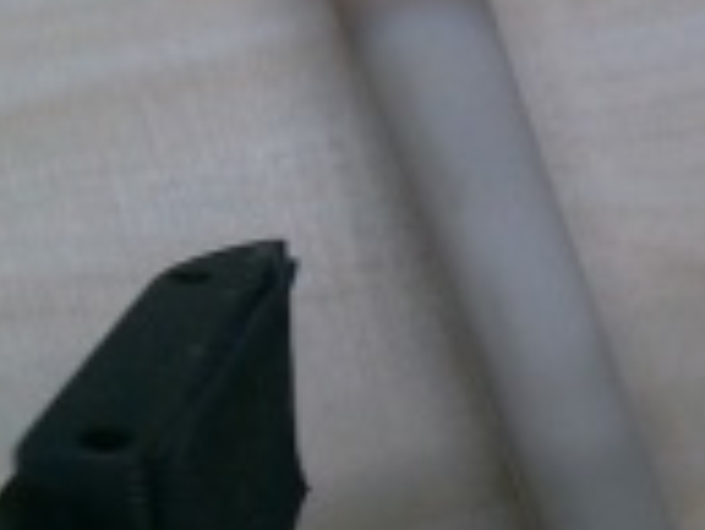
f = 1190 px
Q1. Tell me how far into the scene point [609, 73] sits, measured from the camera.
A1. about 143mm

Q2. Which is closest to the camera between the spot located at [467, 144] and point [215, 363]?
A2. point [215, 363]

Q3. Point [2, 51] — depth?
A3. about 151mm

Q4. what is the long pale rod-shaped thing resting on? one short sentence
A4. It's lying on a light surface with a faint wood-like grain.

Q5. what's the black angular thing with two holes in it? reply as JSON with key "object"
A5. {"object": "gripper finger"}

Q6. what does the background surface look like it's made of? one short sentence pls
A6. It looks like light wood or a wood-effect laminate.

